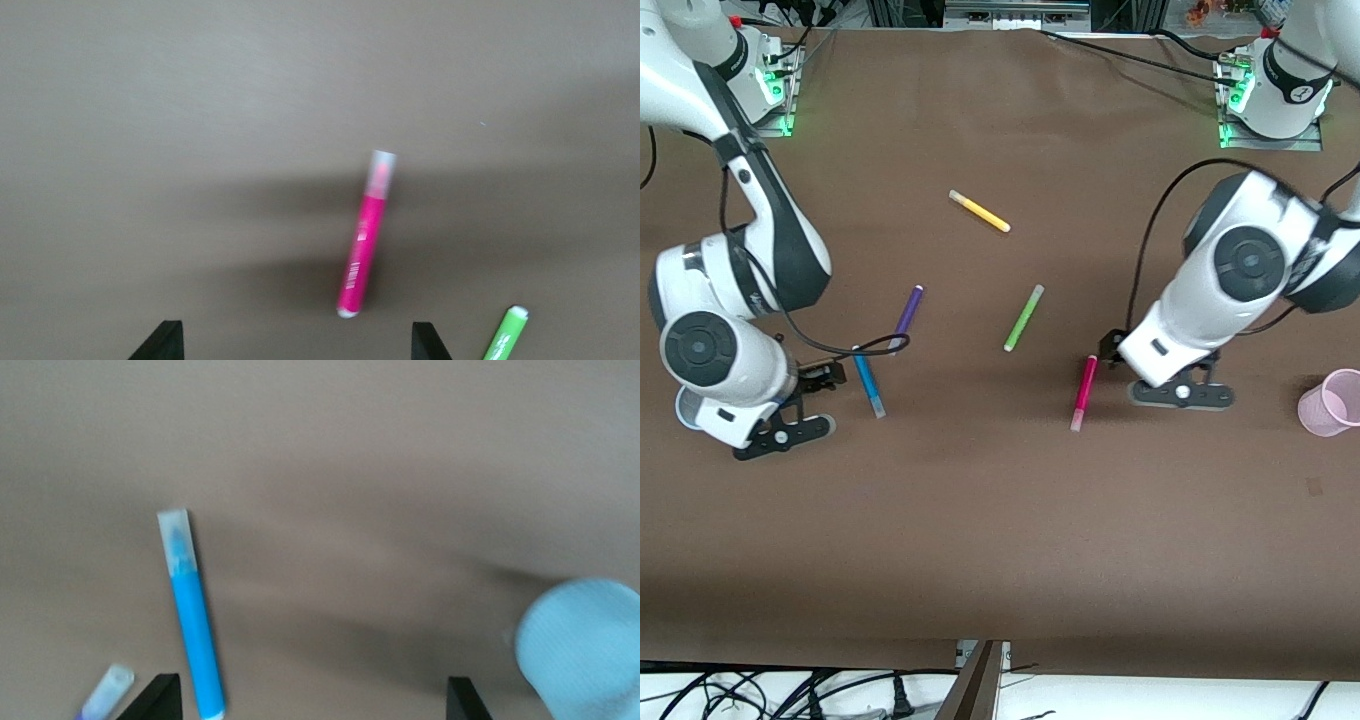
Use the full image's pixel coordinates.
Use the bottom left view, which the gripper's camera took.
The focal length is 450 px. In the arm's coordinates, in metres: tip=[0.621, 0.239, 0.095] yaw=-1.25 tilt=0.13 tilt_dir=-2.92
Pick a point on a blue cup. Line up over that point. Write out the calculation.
Blue cup: pixel (608, 668)
Going straight down, the gripper lands at: (329, 586)
Gap right in the picture ≈ 0.121 m
Gap up in the picture ≈ -0.011 m
Picture right, in the arm's axes = (cos(yaw), sin(yaw)) = (cos(-1.25), sin(-1.25)) = (0.315, -0.949)
Picture up, in the arm's axes = (-sin(yaw), cos(yaw)) = (0.949, 0.315)
Move = gap right × picture right + gap up × picture up = 0.121 × (0.315, -0.949) + (-0.011) × (0.949, 0.315) = (0.028, -0.118) m
New position = tip + move = (0.621, 0.239) + (0.028, -0.118) = (0.649, 0.121) m
Length of the move = √(0.028² + (-0.118)²) = 0.121 m
Already lined up (within 0.02 m)? 0.121 ≥ 0.02, so no
